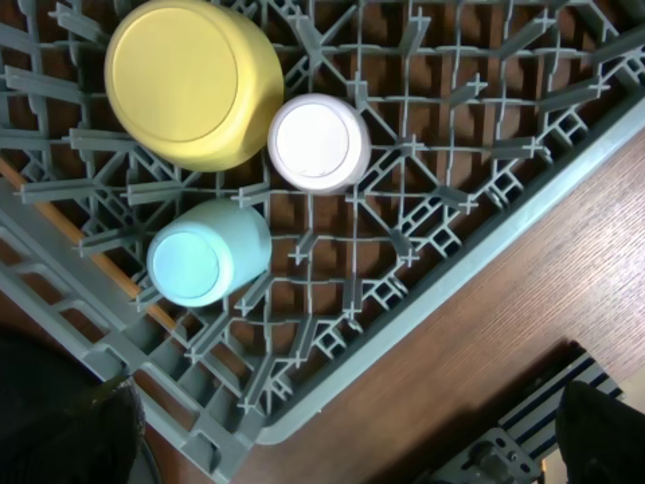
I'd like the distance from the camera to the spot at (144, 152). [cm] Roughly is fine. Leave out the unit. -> 37
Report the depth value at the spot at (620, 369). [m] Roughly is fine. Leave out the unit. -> 0.39
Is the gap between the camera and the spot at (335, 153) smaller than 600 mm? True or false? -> true
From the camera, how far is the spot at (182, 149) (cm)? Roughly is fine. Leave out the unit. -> 29
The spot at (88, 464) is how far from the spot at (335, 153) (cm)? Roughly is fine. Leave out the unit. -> 21
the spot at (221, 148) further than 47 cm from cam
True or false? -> false
